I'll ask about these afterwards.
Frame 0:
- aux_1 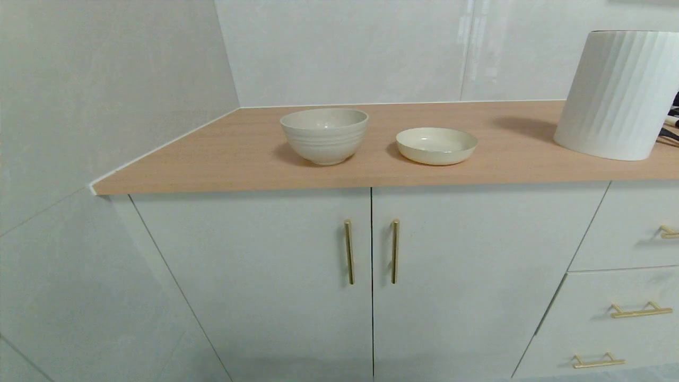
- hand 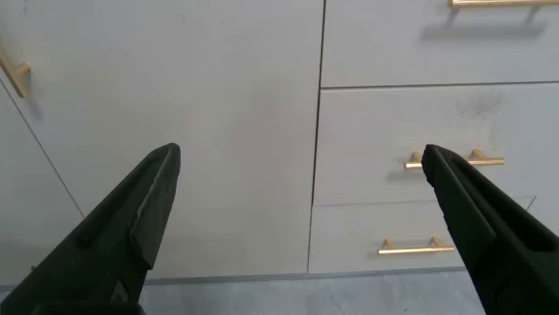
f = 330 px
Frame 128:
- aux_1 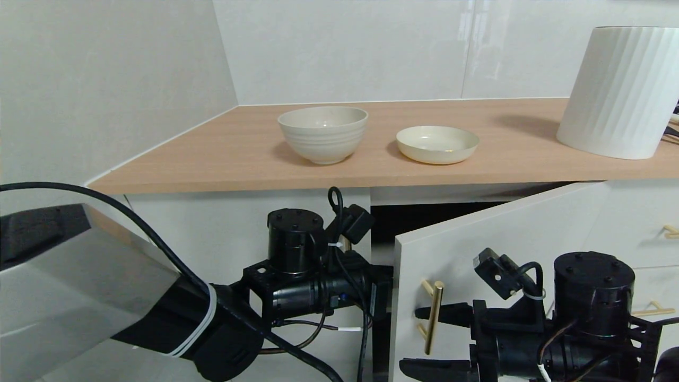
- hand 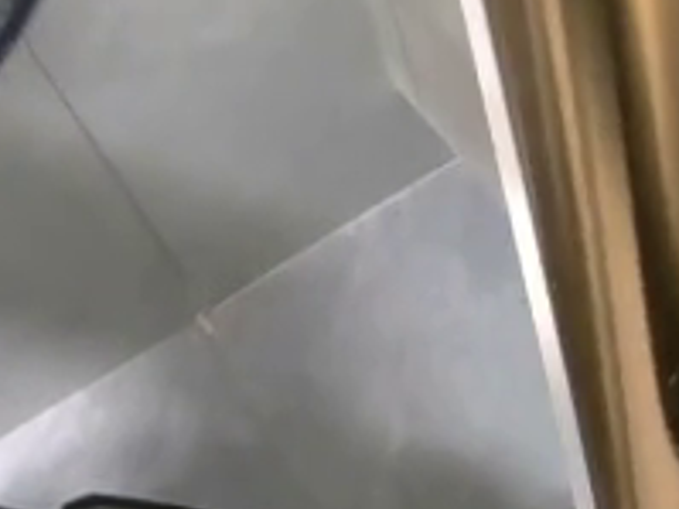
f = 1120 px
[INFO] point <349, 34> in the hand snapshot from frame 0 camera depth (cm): 40.2
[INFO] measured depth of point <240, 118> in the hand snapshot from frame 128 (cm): 82.3
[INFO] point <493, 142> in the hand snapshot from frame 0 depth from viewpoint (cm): 53.0
